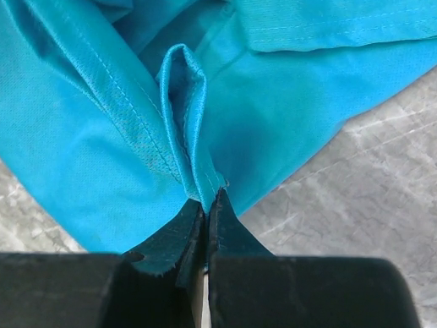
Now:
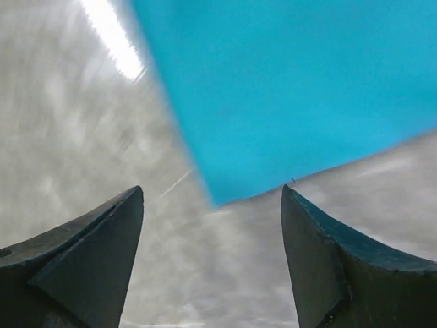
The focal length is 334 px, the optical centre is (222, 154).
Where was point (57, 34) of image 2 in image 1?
out of view
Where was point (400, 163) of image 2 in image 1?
[288, 220]
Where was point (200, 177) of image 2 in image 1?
hidden
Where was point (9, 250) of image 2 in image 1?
on the gripper
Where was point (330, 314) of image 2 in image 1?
on the gripper
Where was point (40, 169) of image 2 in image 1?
hidden
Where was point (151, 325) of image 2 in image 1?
out of view
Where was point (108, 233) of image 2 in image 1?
on the gripper
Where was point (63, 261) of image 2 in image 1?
on the gripper
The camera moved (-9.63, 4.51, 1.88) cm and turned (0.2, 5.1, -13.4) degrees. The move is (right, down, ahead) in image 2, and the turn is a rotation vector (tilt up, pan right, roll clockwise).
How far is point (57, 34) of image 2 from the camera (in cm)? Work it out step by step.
In image 1: out of view, so can't triangulate
Depth by eye ≈ 21.1 cm
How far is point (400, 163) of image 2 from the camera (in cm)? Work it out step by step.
In image 1: (288, 220)
Lens distortion: small
Corrected for the turn = (288, 220) rotated by (-0.2, -5.1, 13.4) degrees = (241, 230)
Parallax in x = 241 − 400 = -159 px
Pixels from centre = 241 − 222 = 19 px
Depth = (focal length × move right − pixels from centre × move ahead) / parallax = (334 × (-9.63) − 19 × 1.88) / (-159) = (-3216.42 − 35.72) / (-159) = -3252.14 / (-159) = 20.5 cm
